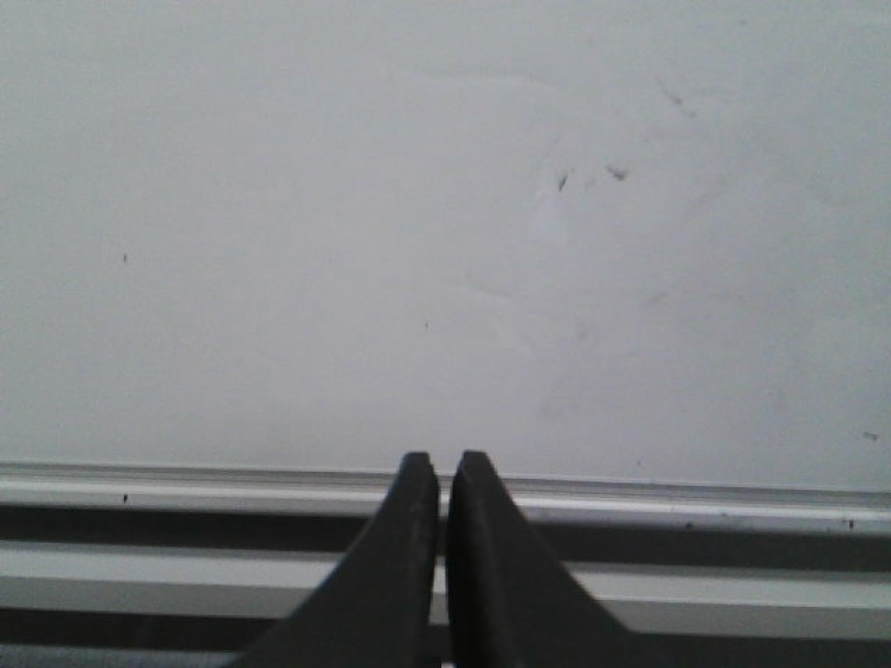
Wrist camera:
Teleop question: on the wrist feed, do I drive up or down to aim at the board at <416, 223>?
[A] up
[B] down
-> A
How far does the TCP still need to travel forward to reach the level of the board at <416, 223>?
[A] 21.7 cm
[B] 12.7 cm
-> B
Fingertips to the ledge at <209, 489>, what's the distance?
[A] 10.1 cm
[B] 18.7 cm
[C] 2.9 cm
[D] 5.5 cm
-> B
Please report the left/right offset of the board at <416, 223> from the gripper.
-> Left: 0.8 cm
